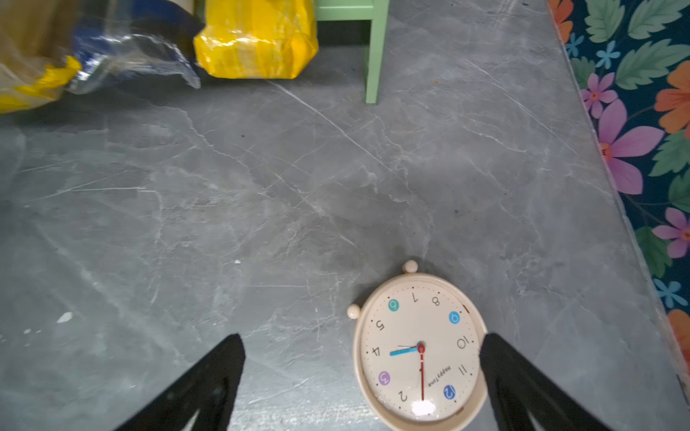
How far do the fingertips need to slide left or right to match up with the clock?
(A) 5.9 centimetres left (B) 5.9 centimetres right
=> B
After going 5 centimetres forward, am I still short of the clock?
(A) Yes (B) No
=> A
